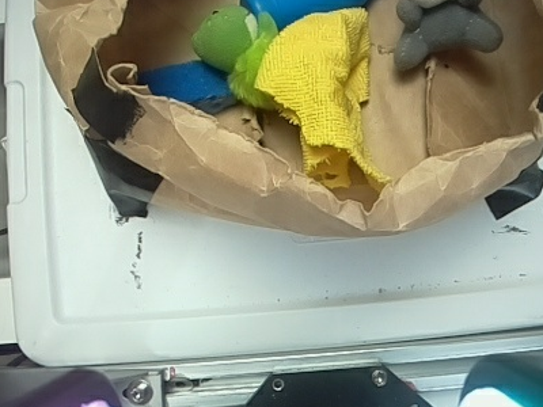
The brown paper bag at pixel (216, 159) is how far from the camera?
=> 16.1 cm
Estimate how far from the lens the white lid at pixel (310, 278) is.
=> 27.5 cm
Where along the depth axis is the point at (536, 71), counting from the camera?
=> 26.9 cm
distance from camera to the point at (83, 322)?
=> 27.8 cm
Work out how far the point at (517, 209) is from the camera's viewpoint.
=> 27.2 cm
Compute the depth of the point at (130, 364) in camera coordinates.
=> 27.6 cm
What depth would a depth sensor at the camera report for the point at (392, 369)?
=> 26.3 cm
